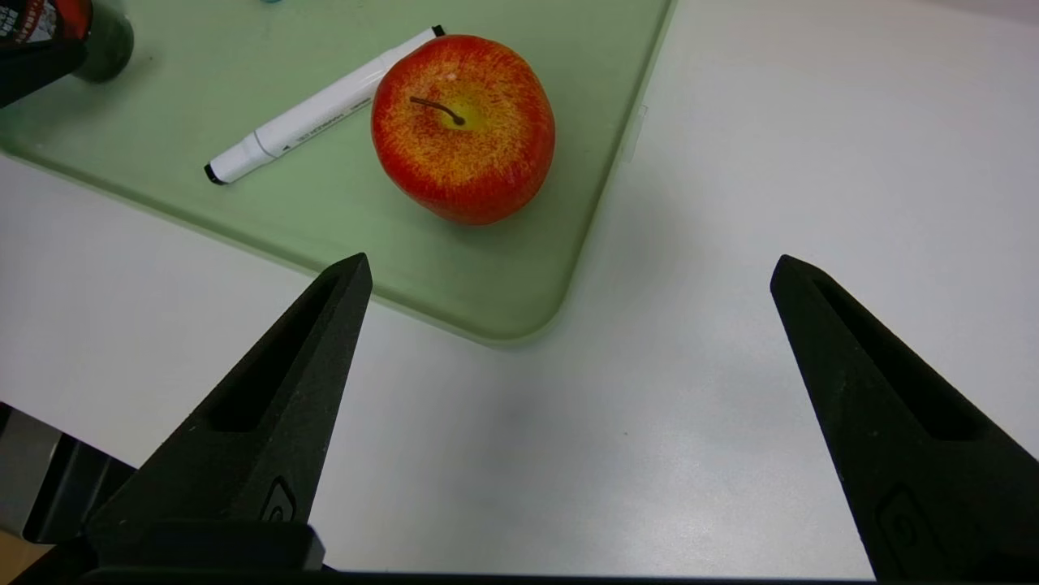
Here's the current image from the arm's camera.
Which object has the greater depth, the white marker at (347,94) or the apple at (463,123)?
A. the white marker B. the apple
A. the white marker
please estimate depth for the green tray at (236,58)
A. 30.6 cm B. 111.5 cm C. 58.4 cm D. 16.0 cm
A. 30.6 cm
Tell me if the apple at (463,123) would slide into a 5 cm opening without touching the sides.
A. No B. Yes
A. No
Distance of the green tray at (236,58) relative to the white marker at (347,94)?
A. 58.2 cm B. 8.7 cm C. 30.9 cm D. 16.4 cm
B. 8.7 cm
